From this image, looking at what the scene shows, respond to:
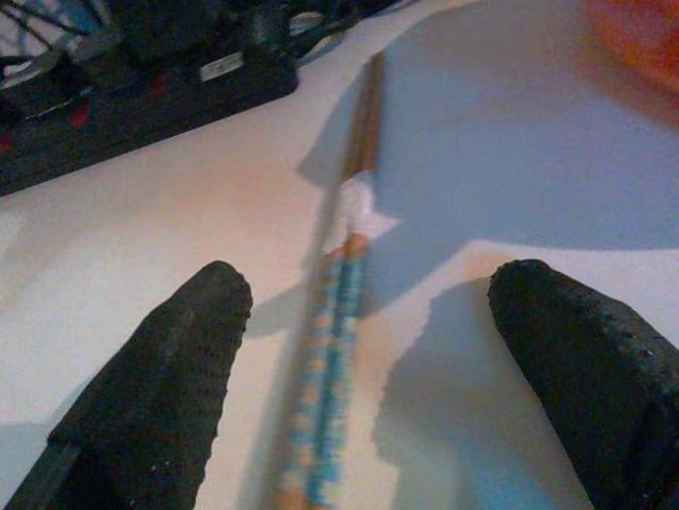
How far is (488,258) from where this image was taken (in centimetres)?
12.7

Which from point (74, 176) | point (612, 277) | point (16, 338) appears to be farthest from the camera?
point (74, 176)

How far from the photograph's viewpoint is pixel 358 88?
229 millimetres

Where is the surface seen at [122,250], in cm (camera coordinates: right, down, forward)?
(-10.3, -0.4, 20.0)

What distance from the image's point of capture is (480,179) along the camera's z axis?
14.8cm

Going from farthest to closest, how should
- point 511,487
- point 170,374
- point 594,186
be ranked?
1. point 594,186
2. point 511,487
3. point 170,374

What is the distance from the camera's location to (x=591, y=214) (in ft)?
0.411

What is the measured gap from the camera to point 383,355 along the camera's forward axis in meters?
0.115

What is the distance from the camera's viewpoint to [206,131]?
10.19 inches

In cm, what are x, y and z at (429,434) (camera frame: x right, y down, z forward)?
(2.0, 4.0, 9.9)

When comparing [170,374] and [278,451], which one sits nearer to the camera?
[170,374]

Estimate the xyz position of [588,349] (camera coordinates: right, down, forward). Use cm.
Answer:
(4.0, 1.5, 7.0)

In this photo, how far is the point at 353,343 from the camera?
121 millimetres

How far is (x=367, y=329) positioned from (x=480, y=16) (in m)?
0.198

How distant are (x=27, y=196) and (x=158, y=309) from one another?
0.273 m

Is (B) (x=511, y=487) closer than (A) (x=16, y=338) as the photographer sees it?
Yes

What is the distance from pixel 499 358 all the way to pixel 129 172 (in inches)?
9.35

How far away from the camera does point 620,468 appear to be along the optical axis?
64 millimetres

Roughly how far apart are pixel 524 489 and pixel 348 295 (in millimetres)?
66

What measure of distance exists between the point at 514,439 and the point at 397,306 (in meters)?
0.046

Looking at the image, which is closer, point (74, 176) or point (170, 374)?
point (170, 374)

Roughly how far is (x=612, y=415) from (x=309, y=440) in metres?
0.066

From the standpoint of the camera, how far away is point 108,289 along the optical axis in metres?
0.182
